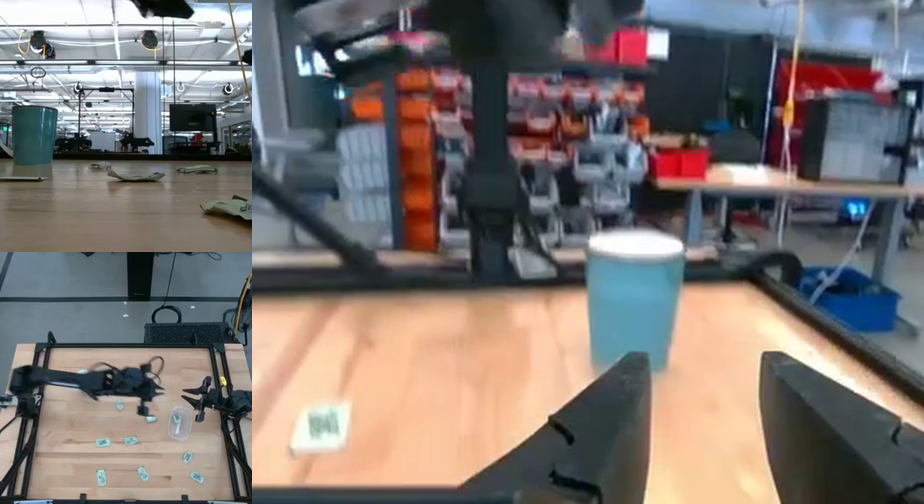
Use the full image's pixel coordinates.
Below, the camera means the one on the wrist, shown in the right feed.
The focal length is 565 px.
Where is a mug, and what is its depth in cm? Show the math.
Pixel: (635, 296)
Edges: (588, 300), (677, 300)
Size in the image = 677 - 588 = 89 px
True size ≈ 8.1 cm
Distance = focal length · true size / size in the image = 565 · 8.1 / 89 = 51.4 cm
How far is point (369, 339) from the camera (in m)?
0.559
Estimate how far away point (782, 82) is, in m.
4.548
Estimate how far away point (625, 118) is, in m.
2.239
